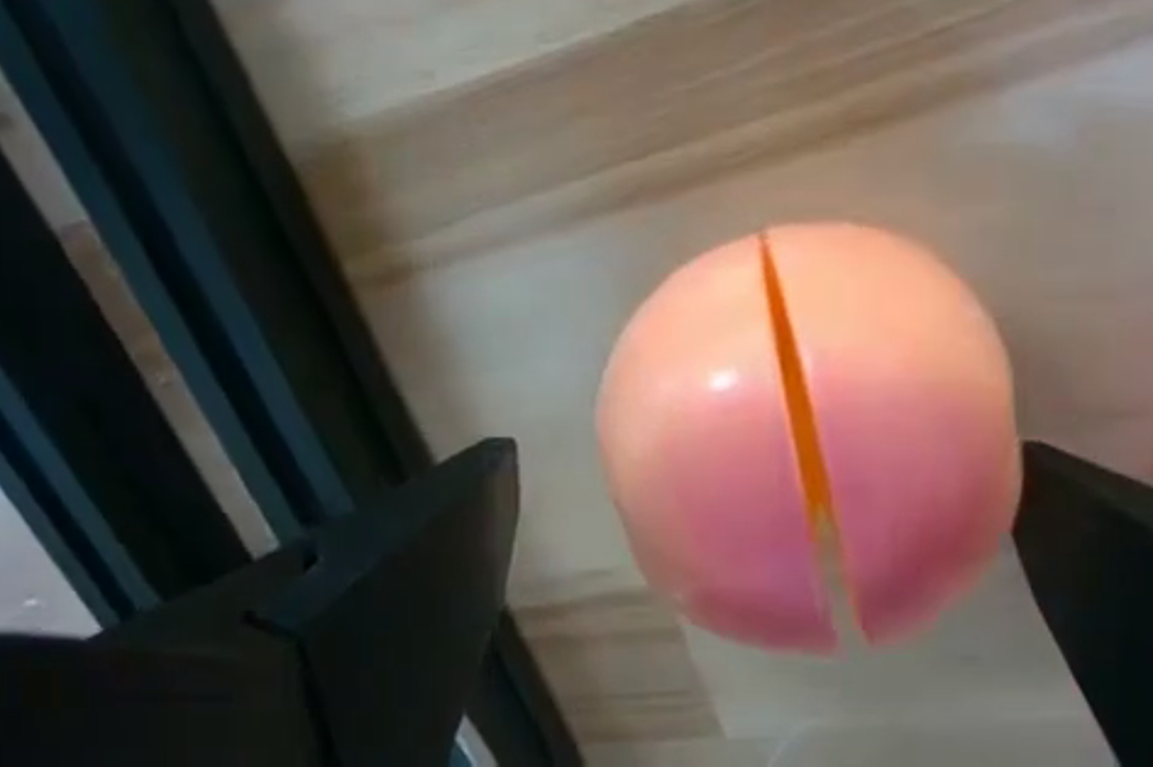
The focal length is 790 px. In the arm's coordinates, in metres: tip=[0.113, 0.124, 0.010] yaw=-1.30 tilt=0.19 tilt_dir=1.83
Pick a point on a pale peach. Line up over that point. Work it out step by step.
Pale peach: pixel (807, 431)
Where the gripper would land: (766, 475)
Gap right in the image ≈ 0.006 m
Gap up in the image ≈ 0.016 m
Image right, in the arm's axes = (cos(yaw), sin(yaw)) = (cos(-1.30), sin(-1.30)) = (0.267, -0.964)
Image up, in the arm's axes = (-sin(yaw), cos(yaw)) = (0.964, 0.267)
Move = gap right × image right + gap up × image up = 0.006 × (0.267, -0.964) + 0.016 × (0.964, 0.267) = (0.017, -0.002) m
Goal = tip + move = (0.113, 0.124) + (0.017, -0.002) = (0.130, 0.122) m
Length of the move = √(0.017² + (-0.002)²) = 0.017 m
Lined up to begin with (within 0.02 m)? 0.017 < 0.02, so yes
